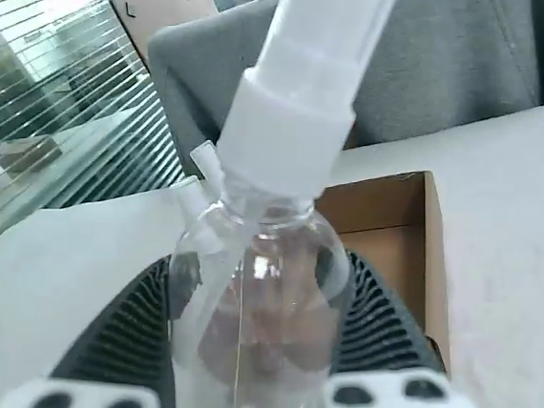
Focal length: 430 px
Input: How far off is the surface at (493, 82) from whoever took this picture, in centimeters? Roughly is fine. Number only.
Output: 41
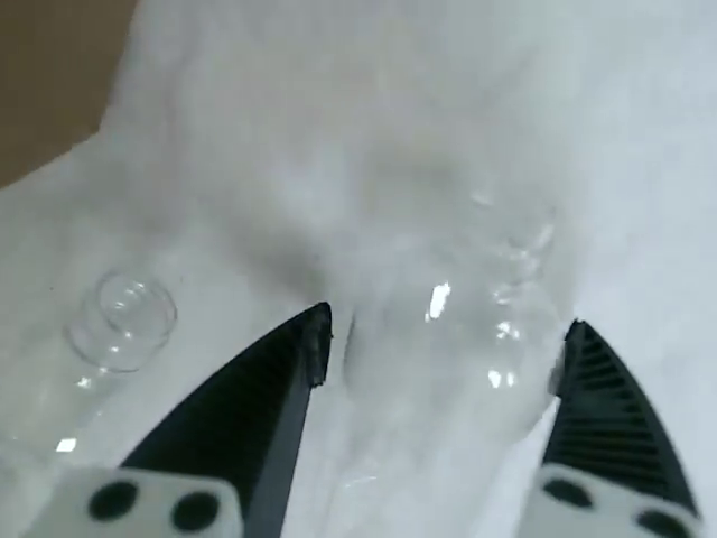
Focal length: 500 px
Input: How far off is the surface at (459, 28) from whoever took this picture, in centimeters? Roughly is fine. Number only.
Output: 11
